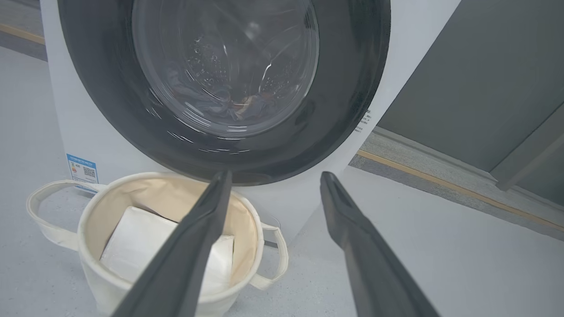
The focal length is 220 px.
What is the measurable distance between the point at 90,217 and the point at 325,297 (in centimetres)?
58.4

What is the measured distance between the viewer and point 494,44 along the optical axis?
1.138 meters

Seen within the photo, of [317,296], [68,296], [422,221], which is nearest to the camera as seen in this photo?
[68,296]

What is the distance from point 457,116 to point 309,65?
5.025 feet

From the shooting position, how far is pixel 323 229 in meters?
0.808

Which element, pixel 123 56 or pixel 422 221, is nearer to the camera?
pixel 123 56

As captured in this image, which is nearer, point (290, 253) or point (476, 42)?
point (290, 253)

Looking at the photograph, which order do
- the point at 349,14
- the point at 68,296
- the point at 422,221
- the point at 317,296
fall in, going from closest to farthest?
the point at 349,14
the point at 68,296
the point at 317,296
the point at 422,221

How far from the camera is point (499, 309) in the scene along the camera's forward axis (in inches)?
32.32

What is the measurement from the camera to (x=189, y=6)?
357mm

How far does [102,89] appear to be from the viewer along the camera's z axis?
0.360m

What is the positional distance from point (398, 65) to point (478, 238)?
1.358 metres

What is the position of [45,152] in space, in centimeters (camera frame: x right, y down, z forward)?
(-70.1, -1.8, 62.3)

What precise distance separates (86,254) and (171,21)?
383 millimetres

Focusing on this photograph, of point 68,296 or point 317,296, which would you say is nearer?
point 68,296

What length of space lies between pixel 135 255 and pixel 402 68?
60.0 centimetres

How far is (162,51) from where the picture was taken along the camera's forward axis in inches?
15.50

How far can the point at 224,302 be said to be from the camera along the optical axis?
334mm

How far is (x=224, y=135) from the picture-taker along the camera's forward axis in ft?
1.496

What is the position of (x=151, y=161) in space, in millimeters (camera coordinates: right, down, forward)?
(-284, 8, 479)

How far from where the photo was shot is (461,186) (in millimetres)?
1389

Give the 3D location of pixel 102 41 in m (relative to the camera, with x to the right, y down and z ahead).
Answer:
(-0.282, -0.184, 0.331)

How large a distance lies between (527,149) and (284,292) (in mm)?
2108
